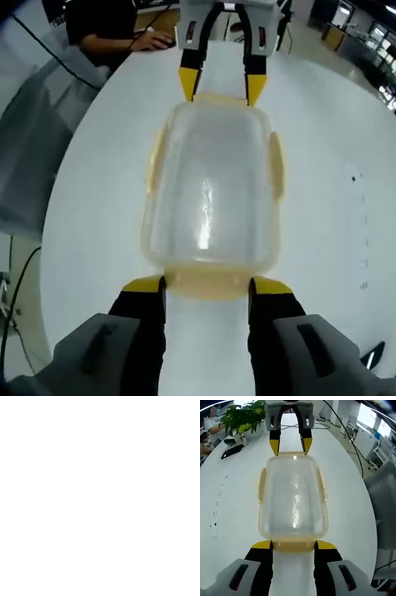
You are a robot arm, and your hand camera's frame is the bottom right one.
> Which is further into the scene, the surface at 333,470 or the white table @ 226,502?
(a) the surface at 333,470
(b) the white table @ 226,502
(a) the surface at 333,470
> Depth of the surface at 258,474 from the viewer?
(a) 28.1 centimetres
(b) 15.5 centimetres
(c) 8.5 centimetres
(a) 28.1 centimetres
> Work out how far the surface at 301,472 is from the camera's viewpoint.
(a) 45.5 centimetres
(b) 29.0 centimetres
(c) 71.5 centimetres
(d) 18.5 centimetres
(d) 18.5 centimetres
